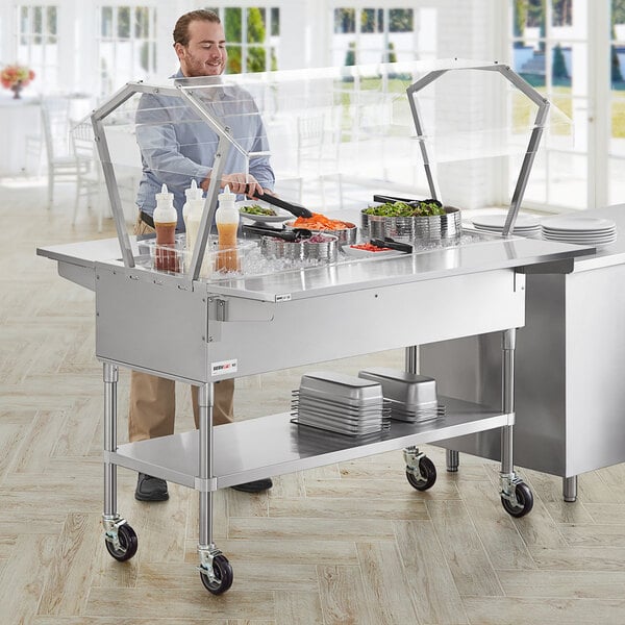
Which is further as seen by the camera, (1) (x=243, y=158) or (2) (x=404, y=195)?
(2) (x=404, y=195)

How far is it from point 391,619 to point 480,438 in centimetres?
175

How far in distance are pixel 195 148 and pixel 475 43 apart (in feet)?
33.1

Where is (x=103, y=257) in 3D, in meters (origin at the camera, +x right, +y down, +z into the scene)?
(-0.61, -0.16, 6.05)

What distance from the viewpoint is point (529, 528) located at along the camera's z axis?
6509 millimetres

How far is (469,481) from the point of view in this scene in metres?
7.20

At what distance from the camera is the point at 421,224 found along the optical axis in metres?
6.45

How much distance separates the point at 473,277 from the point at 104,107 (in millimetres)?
1299

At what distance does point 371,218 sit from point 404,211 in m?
0.11

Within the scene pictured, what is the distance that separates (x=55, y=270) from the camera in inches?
517

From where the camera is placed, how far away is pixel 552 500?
690cm

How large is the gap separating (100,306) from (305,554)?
971 millimetres

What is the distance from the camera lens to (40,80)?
23.4 m

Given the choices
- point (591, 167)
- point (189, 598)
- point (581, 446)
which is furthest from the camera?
point (591, 167)

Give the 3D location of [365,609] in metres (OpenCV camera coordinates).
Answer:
(0.14, 0.80, 5.54)

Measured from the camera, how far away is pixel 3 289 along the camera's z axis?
1233cm

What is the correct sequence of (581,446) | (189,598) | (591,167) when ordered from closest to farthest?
(189,598)
(581,446)
(591,167)

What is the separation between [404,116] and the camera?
21.9 ft

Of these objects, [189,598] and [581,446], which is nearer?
[189,598]

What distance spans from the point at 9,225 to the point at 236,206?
9.95m

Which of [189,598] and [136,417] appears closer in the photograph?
[189,598]

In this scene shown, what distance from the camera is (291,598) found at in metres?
5.67

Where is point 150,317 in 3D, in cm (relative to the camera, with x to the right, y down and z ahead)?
(-45, 1, 574)
